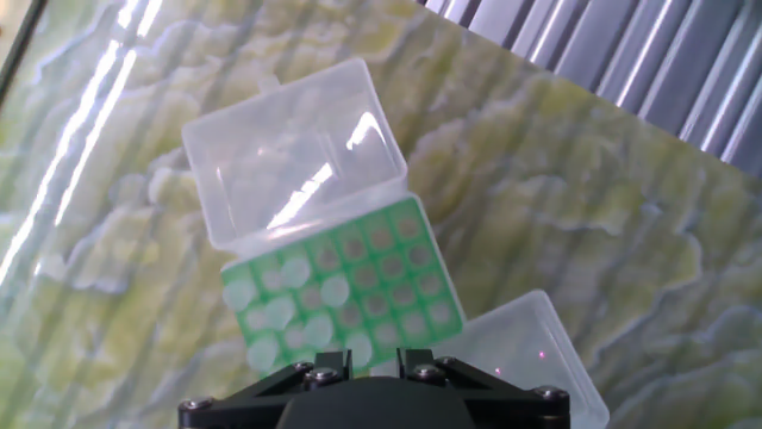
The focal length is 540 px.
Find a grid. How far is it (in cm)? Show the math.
Position in the image: (348, 291)
Opposite edges: (244, 336), (442, 262)
Span in pixels = √((442 - 244)² + (336 - 262)²) = 211 px
Real span ≈ 12.0 cm
Distance from the camera = focal length · real span / span in pixels = 540 · 12.0 / 211 = 30.7 cm
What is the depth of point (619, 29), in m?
0.443
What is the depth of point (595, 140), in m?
0.442
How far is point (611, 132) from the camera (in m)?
0.442
